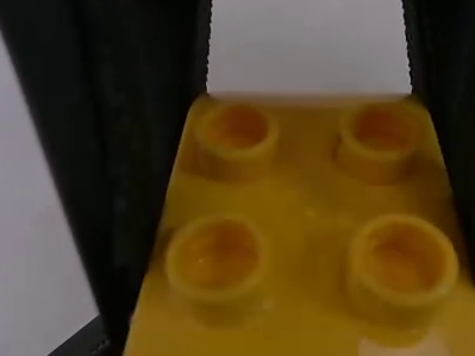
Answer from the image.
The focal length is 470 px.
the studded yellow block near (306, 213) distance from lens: 50 millimeters
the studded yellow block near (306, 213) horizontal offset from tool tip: Right 1 millimeter
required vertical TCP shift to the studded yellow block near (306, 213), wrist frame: Up 44 millimeters
